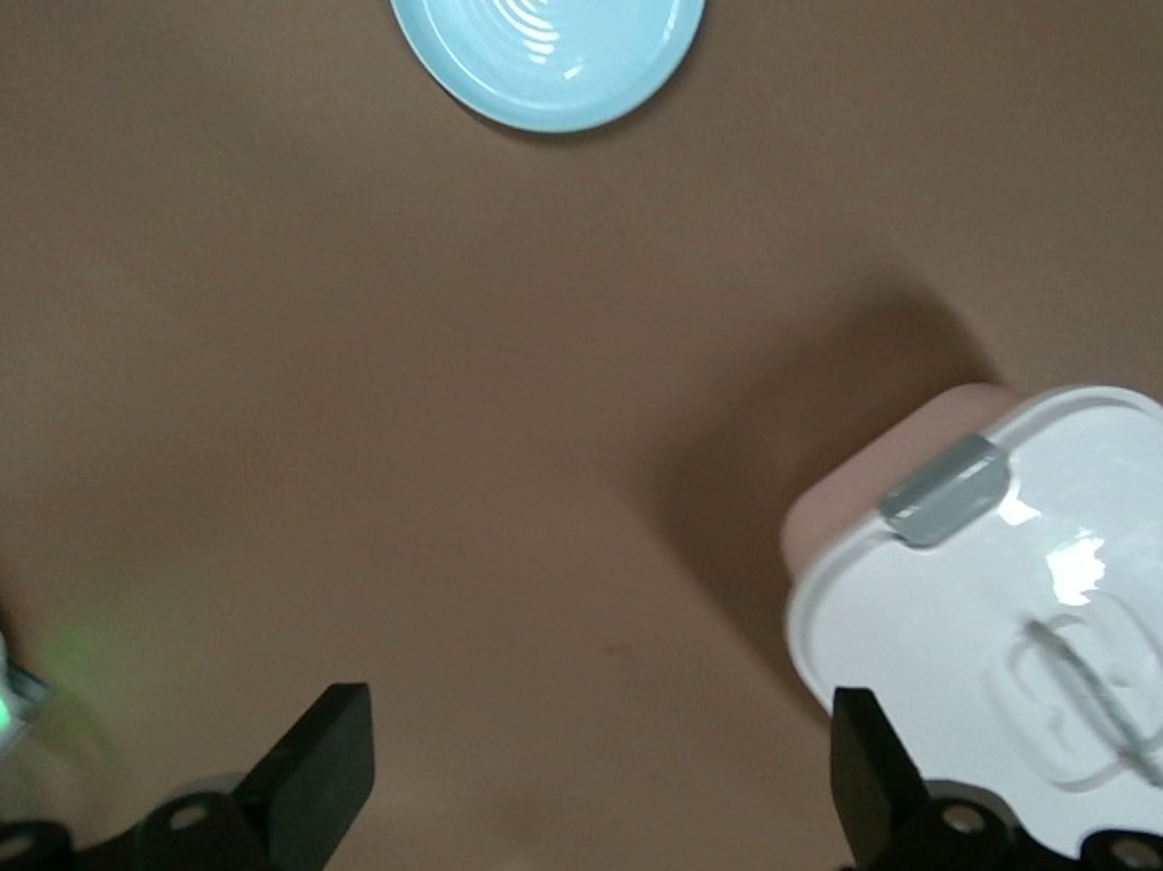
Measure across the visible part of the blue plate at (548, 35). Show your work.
Physical span ≈ 16.8 cm
Edges: (407, 38), (693, 38)
Apparent span = 693 - 407 = 286 px
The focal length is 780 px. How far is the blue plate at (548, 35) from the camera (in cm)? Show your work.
Distance from the camera = focal length × physical span / apparent span = 780 × 16.8 / 286 = 45.8 cm
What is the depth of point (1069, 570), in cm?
41.8
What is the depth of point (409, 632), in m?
0.571
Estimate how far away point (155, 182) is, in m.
0.478
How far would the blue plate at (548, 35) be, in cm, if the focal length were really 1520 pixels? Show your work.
Distance from the camera = focal length × physical span / apparent span = 1520 × 16.8 / 286 = 89.3 cm
